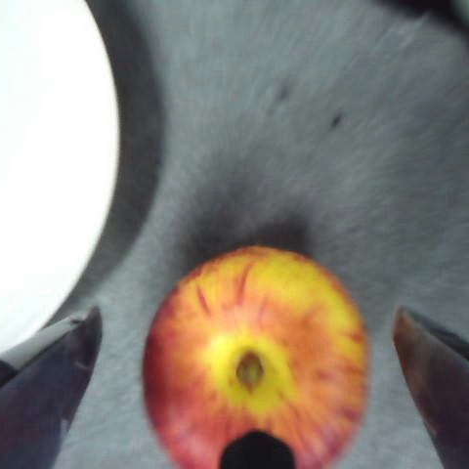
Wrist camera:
Which direction along each gripper axis, and how far, to get the fingertips on the apple at (257, 357)?
Answer: 2 millimetres to the right; 1 millimetre down; 18 millimetres back.
